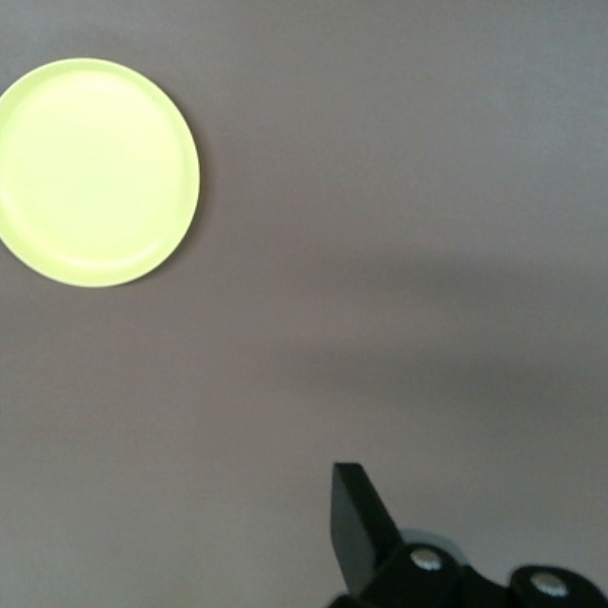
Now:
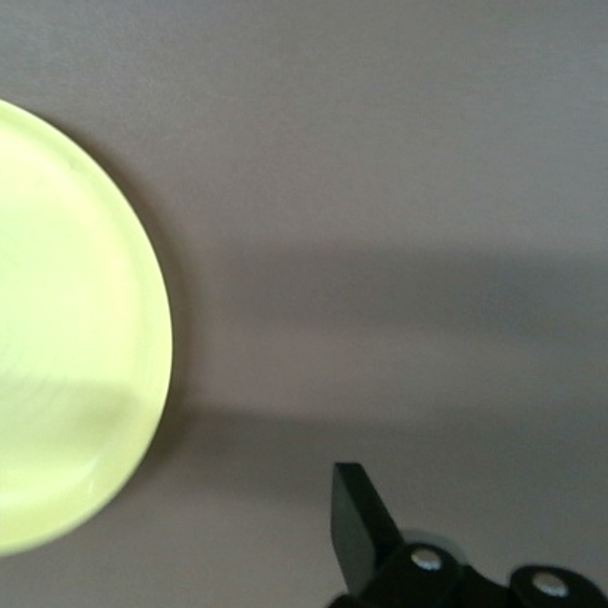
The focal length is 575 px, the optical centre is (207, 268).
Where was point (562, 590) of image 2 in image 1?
on the gripper
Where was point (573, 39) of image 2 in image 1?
[378, 42]
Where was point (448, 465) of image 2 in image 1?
[326, 243]
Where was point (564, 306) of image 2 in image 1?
[378, 166]
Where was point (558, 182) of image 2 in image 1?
[373, 107]
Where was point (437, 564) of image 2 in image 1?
on the gripper
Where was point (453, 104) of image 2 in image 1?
[326, 70]
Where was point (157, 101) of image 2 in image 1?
[192, 68]
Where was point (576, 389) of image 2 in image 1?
[384, 206]
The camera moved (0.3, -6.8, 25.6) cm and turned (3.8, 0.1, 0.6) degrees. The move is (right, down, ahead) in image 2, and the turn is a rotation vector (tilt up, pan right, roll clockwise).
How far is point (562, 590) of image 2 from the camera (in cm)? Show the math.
Same point in image 1: it moves with the camera, so can't triangulate
Depth by eye ≈ 9.4 cm
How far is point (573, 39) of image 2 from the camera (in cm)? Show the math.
Same point in image 1: (378, 42)
Lens distortion: small
With the camera's turn undone = (378, 42) rotated by (-3.8, -0.1, -0.6) degrees = (371, 83)
Parallax in x = 371 − 573 = -202 px
Pixels from centre = 371 − 207 = 164 px
Depth = (focal length × move right − pixels from centre × move ahead) ÷ parallax = (575 × 0.3 − 164 × 25.6) ÷ (-202) = (172.5 − 4198.4) ÷ (-202) = -4025.9 ÷ (-202) = 19.9 cm
